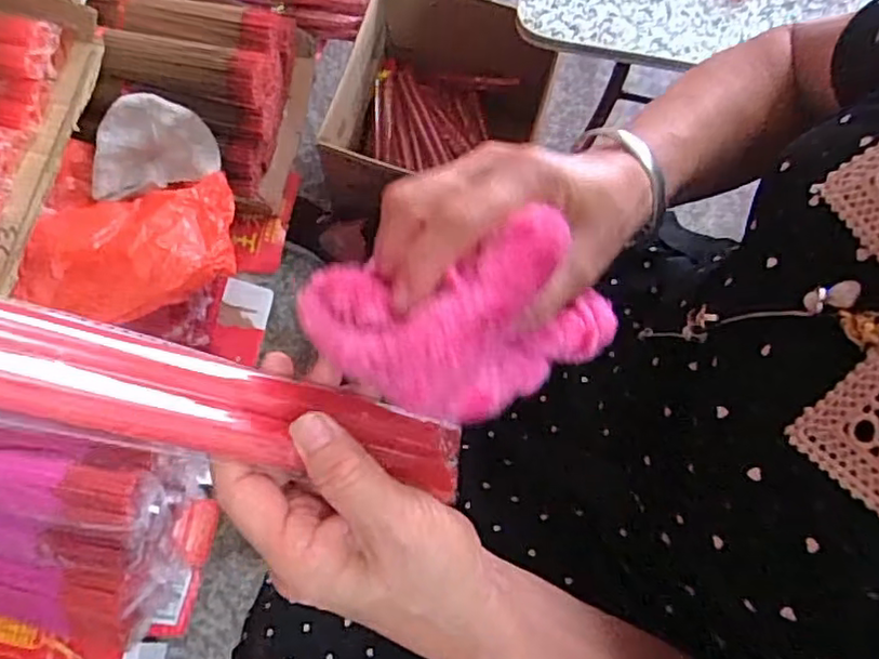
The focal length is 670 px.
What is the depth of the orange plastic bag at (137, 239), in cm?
86.4
